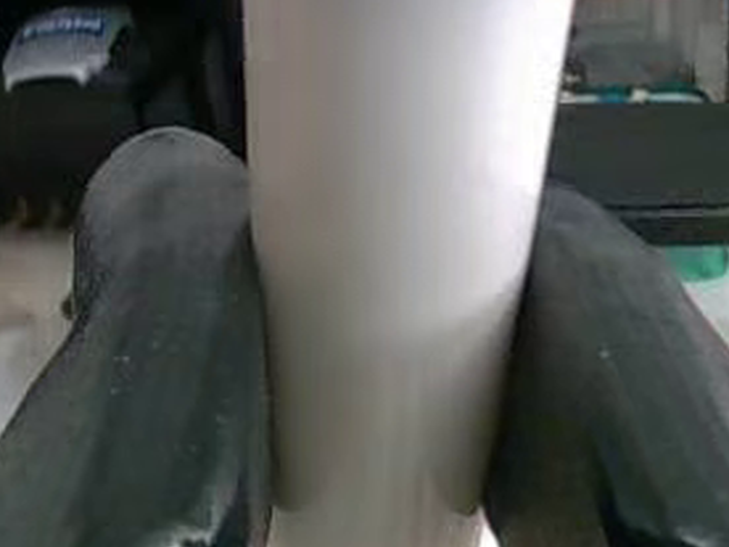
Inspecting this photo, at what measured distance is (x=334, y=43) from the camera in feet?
0.208

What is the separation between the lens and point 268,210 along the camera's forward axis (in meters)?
0.074

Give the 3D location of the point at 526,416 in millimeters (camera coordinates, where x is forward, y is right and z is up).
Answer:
(81, 12, -10)

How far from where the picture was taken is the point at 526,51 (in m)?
0.067

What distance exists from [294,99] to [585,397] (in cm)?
2.8

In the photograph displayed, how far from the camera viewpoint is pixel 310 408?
82mm

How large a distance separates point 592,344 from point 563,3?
0.024 m

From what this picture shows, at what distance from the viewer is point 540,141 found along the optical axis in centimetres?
7.4

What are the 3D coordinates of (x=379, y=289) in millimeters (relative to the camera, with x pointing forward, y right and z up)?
(73, 1, -1)

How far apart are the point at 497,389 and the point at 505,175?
0.067 ft

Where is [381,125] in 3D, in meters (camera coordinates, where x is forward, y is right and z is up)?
(0.066, 0.001, 0.009)

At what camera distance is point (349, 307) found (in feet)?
0.244

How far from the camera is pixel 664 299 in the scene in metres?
0.079

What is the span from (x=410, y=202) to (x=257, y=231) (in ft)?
0.046

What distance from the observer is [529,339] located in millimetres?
82

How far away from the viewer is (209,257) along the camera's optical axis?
0.255 ft
